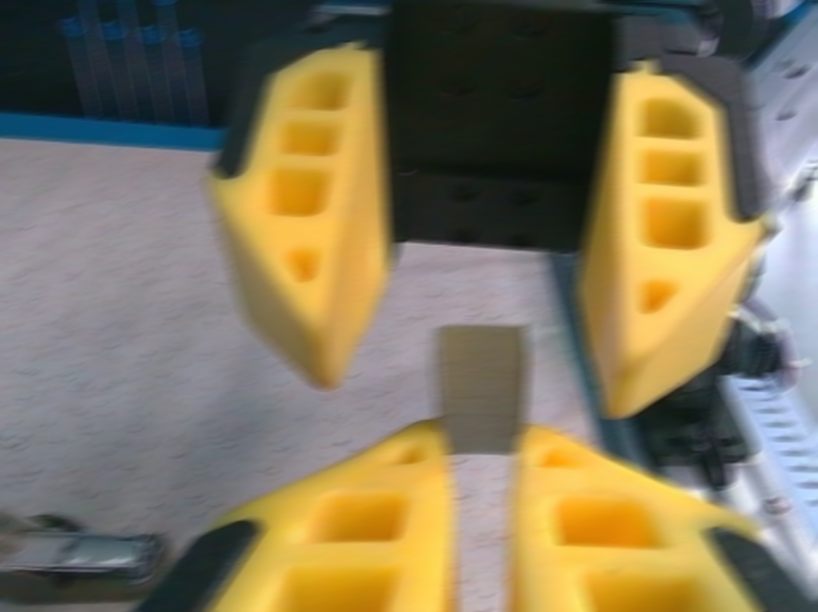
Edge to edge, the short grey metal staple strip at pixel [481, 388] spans 13 millimetres.
